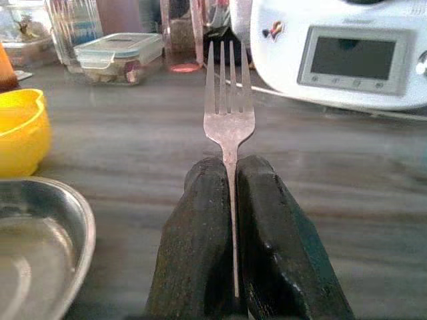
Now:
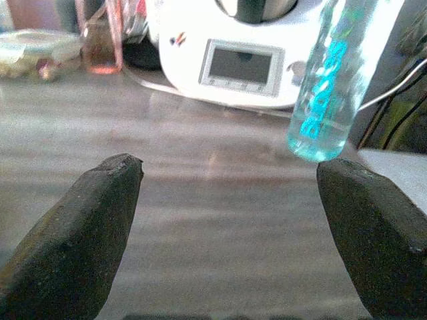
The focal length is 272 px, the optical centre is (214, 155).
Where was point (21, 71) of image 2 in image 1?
[111, 75]
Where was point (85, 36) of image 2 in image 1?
[167, 34]
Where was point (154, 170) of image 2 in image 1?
hidden
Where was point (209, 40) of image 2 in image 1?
[311, 27]
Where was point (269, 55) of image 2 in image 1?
[392, 43]
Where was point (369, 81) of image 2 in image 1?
out of view
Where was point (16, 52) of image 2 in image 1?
[107, 57]
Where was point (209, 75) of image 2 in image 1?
[312, 71]
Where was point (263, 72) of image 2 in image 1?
[383, 64]
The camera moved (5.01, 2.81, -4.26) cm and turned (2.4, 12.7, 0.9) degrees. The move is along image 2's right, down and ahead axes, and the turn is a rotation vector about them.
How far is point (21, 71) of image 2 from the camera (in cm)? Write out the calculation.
Match in image 1: (111, 75)
Lens distortion: small
Without the rotation = (111, 75) rotated by (-2.4, -12.7, -0.9) degrees = (35, 81)
Disparity in x = 35 - 21 = 14 px
Pixels from centre = 35 - 214 = -179 px
Depth = (focal length * move right - pixels from centre * move ahead) / disparity = (272 * 5.01 - (-179) * (-4.26)) / 14 = (1362.72 - 762.54) / 14 = 600.18 / 14 = 42.9 cm
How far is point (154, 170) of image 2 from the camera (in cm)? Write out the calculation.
Match in image 1: hidden, so can't triangulate
Estimated depth ≈ 26.5 cm
